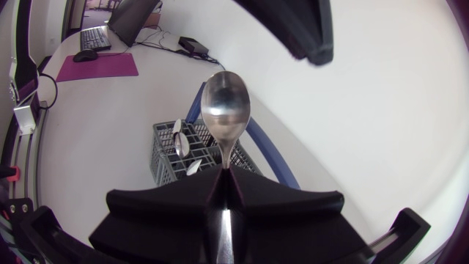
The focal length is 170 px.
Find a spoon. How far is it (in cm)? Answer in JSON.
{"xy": [225, 105], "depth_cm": 9.2}
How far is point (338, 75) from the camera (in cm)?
54.9
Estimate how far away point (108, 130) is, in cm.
33.1
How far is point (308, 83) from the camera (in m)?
0.652
